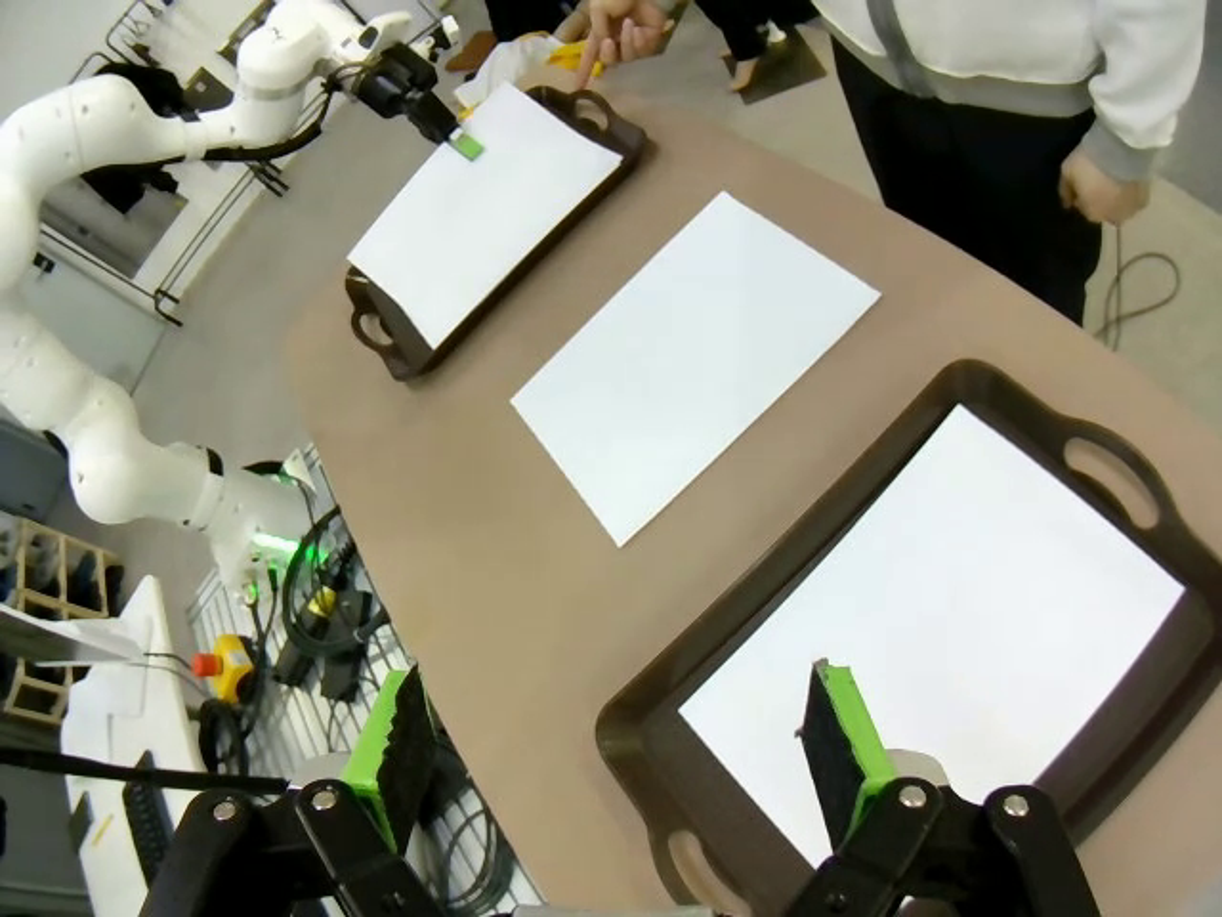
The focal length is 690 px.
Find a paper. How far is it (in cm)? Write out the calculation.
Position in the image: (736, 306)
Edge pixels: (565, 473), (803, 243)
Size in pixels = √((803 − 565)² + (473 − 243)²) = 331 px
Real size ≈ 29.4 cm
Depth = focal length × real size ÷ size in pixels = 690 × 29.4 ÷ 331 = 61.3 cm
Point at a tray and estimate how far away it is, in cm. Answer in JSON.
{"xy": [680, 791], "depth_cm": 45.1}
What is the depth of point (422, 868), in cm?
65.3
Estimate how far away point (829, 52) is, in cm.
186.5
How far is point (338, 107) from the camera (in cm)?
372.8
